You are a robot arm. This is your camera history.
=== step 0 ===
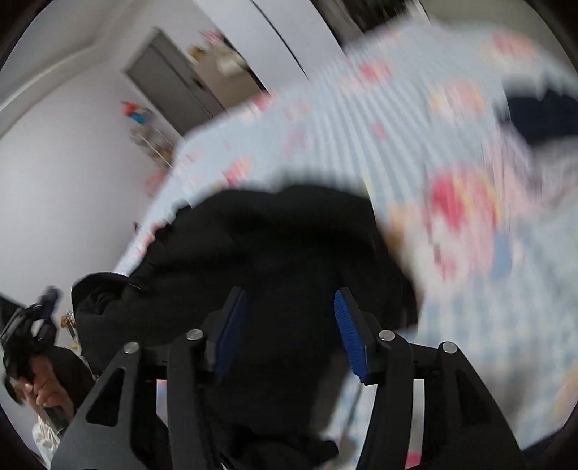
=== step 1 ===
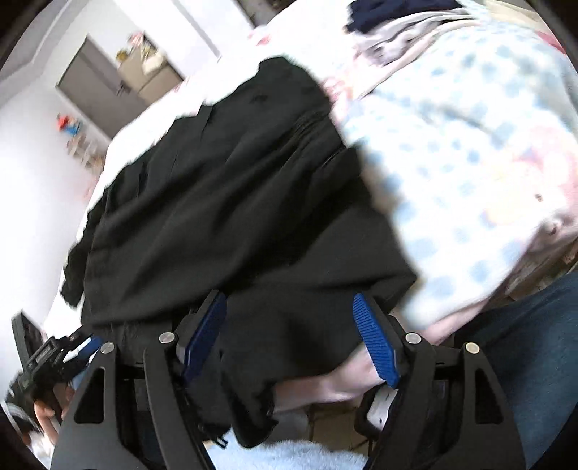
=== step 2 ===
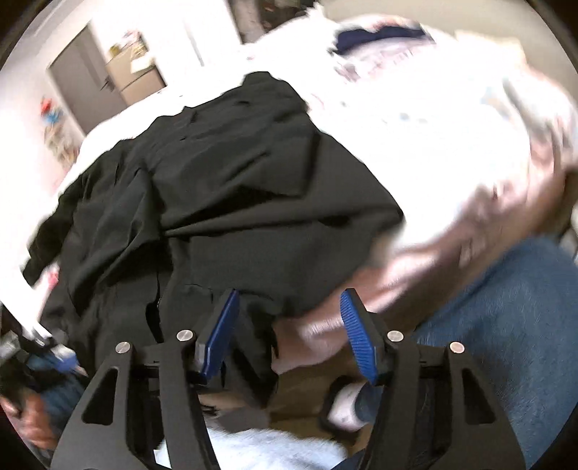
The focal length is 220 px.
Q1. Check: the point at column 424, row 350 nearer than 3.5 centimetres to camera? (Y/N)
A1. N

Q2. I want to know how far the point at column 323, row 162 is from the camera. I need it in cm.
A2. 20 centimetres

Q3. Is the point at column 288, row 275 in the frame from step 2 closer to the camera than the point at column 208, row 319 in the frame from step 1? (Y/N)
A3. N

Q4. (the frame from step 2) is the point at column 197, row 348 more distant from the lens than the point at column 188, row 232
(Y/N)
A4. N

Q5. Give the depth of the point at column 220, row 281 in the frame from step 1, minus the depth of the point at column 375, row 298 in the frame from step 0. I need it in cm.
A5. -6 centimetres

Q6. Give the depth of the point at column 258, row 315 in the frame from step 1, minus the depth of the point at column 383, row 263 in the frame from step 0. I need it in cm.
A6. -9 centimetres

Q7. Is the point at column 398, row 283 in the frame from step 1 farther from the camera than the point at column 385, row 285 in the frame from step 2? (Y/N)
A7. N

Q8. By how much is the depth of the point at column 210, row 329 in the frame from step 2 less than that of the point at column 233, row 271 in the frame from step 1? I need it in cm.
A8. 8 centimetres

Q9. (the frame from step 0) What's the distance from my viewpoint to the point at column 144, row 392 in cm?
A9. 5 centimetres

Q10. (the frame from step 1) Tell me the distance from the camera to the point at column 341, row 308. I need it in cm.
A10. 14 centimetres

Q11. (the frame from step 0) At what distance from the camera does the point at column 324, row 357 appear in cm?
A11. 21 centimetres

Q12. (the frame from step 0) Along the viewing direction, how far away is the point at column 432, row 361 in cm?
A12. 6 centimetres

